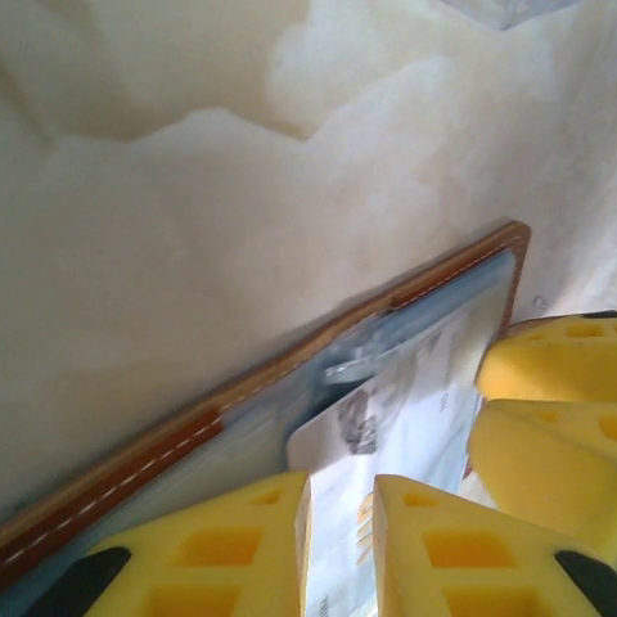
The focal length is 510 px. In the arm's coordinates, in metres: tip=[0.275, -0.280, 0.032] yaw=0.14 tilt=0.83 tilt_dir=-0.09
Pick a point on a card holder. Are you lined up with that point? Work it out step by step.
Card holder: at (220, 444)
Where the gripper would land if lowered straight down: (311, 471)
Gap right in the picture ≈ -0.015 m
Gap up in the picture ≈ 0.017 m
Picture right, in the arm's axes = (cos(yaw), sin(yaw)) = (cos(0.14), sin(0.14)) = (0.990, 0.140)
Picture up, in the arm's axes = (-sin(yaw), cos(yaw)) = (-0.140, 0.990)
Move = gap right × picture right + gap up × picture up = -0.015 × (0.990, 0.140) + 0.017 × (-0.140, 0.990) = (-0.017, 0.015) m
Goal = tip + move = (0.275, -0.280) + (-0.017, 0.015) = (0.258, -0.265) m
Length of the move = √((-0.017)² + 0.015²) = 0.023 m
Lined up (within 0.02 m)? 0.023 ≥ 0.02, so no
